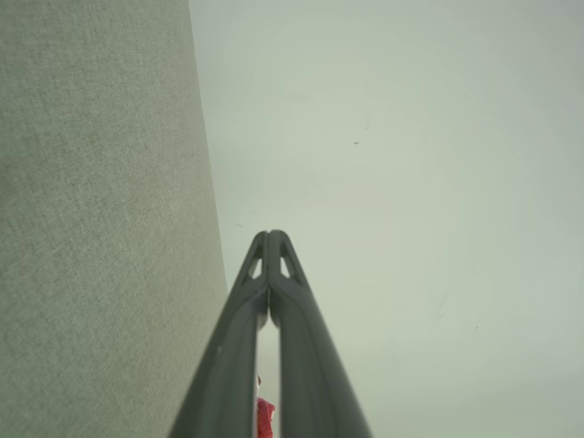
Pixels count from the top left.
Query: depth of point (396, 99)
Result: 21.7 inches
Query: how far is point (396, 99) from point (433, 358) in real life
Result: 23.7 inches
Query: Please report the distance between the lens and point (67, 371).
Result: 6.1 inches
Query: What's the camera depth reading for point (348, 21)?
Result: 20.8 inches
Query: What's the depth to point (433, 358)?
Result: 28.5 inches
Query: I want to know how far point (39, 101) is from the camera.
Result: 5.6 inches
